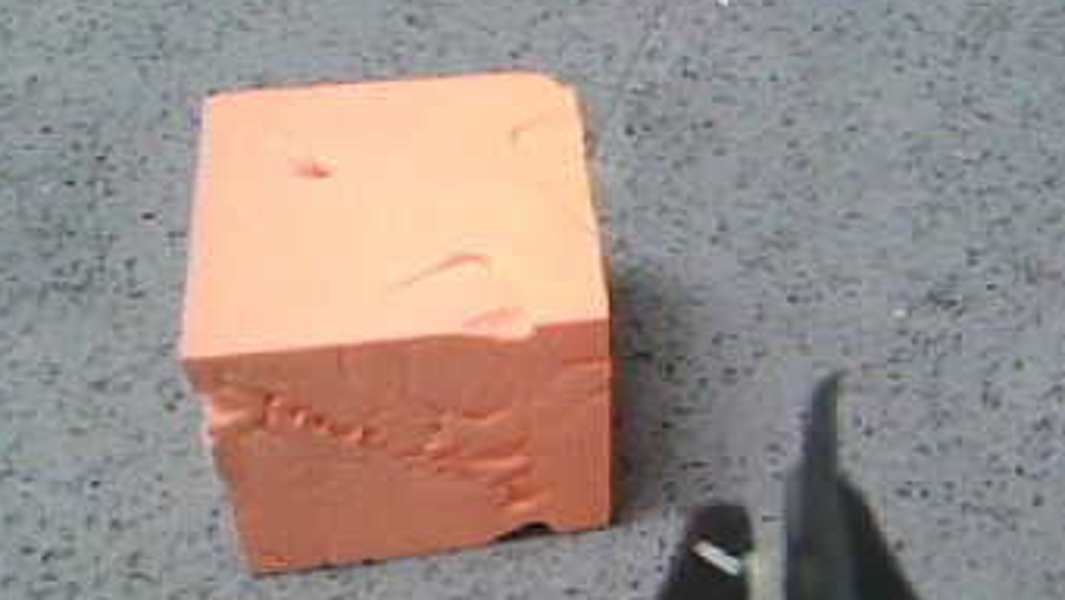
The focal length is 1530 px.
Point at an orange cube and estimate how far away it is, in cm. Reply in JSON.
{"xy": [404, 314], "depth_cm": 23.4}
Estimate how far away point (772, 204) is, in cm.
34.0
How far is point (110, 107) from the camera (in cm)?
34.9
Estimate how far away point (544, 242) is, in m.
0.247
